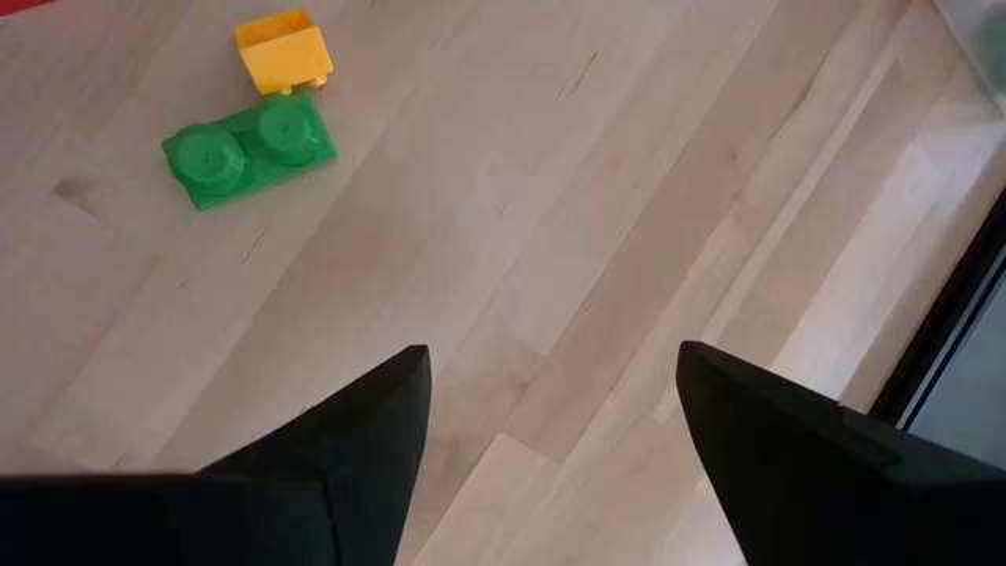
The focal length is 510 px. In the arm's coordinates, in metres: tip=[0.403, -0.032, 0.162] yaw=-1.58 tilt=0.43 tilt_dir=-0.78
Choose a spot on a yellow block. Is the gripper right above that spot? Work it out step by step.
Yellow block: at (280, 41)
Going straight down, the gripper lands at: (421, 301)
Offset right in the image ≈ -0.062 m
Offset up in the image ≈ 0.108 m
Image right, in the arm's axes = (cos(yaw), sin(yaw)) = (cos(-1.58), sin(-1.58)) = (-0.009, -1.000)
Image up, in the arm's axes = (-sin(yaw), cos(yaw)) = (1.000, -0.009)
Move = offset right × image right + offset up × image up = -0.062 × (-0.009, -1.000) + 0.108 × (1.000, -0.009) = (0.109, 0.061) m
New position = tip + move = (0.403, -0.032) + (0.109, 0.061) = (0.512, 0.029) m
Distance to move = √(0.109² + 0.061²) = 0.125 m
Lined up (within 0.02 m)? 0.125 ≥ 0.02, so no
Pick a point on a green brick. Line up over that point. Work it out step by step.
Green brick: at (239, 154)
Going straight down, the gripper lands at: (421, 301)
Offset right in the image ≈ -0.078 m
Offset up in the image ≈ 0.063 m
Image right, in the arm's axes = (cos(yaw), sin(yaw)) = (cos(-1.58), sin(-1.58)) = (-0.009, -1.000)
Image up, in the arm's axes = (-sin(yaw), cos(yaw)) = (1.000, -0.009)
Move = offset right × image right + offset up × image up = -0.078 × (-0.009, -1.000) + 0.063 × (1.000, -0.009) = (0.064, 0.077) m
New position = tip + move = (0.403, -0.032) + (0.064, 0.077) = (0.467, 0.045) m
Distance to move = √(0.064² + 0.077²) = 0.100 m
Lined up already (within 0.02 m)? 0.100 ≥ 0.02, so no
